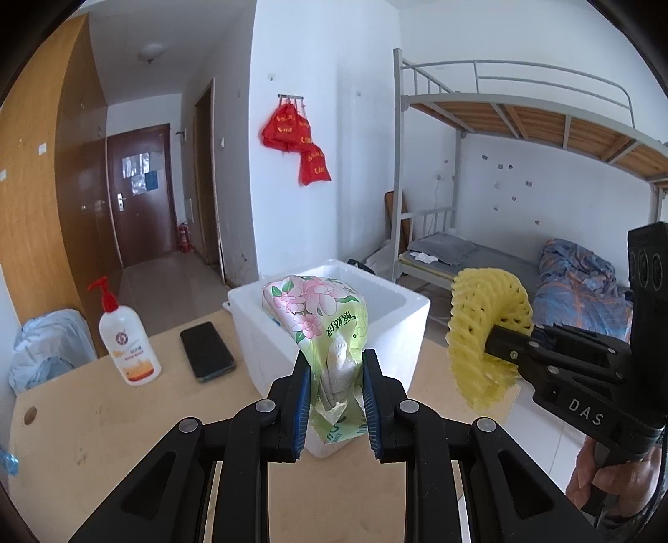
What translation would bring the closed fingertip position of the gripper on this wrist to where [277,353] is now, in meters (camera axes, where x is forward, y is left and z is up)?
(0.087, 0.051, -0.021)

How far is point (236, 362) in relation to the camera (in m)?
0.415

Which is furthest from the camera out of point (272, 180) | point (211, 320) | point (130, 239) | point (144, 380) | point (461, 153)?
point (130, 239)

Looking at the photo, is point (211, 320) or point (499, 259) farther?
point (499, 259)

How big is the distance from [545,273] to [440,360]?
1.098 m

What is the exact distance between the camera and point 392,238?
5.191 ft

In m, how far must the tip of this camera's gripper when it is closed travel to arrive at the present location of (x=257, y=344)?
0.152

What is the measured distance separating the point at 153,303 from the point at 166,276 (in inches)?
27.50

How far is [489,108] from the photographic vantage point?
0.969 m

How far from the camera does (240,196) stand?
161.3 centimetres

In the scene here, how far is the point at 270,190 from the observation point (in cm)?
156.7

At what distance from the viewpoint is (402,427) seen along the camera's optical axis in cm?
7.2

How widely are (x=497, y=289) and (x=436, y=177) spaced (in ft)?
7.898

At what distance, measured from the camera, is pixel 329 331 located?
107 millimetres

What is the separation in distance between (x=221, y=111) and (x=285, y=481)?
2255 millimetres

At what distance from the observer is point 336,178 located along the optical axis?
1.887 meters

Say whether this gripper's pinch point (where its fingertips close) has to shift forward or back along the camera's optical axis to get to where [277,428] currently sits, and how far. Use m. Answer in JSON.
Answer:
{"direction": "back", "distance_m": 0.058}

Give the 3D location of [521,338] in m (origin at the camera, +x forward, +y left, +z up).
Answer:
(0.118, -0.107, -0.027)

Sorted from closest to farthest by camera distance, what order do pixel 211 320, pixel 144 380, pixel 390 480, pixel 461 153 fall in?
pixel 390 480, pixel 144 380, pixel 211 320, pixel 461 153

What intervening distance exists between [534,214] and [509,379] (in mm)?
2190

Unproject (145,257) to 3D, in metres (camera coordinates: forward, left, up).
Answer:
(3.114, 2.901, 0.508)

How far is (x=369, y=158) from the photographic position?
6.698 ft

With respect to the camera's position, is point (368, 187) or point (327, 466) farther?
point (368, 187)

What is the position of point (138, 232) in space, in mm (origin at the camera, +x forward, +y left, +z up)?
(2916, 2919, 859)

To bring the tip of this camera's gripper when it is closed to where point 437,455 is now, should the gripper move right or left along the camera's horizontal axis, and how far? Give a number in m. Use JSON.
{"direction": "right", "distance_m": 0.028}

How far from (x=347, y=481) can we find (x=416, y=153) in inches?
101.69

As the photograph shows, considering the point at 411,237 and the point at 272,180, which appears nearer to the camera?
the point at 272,180
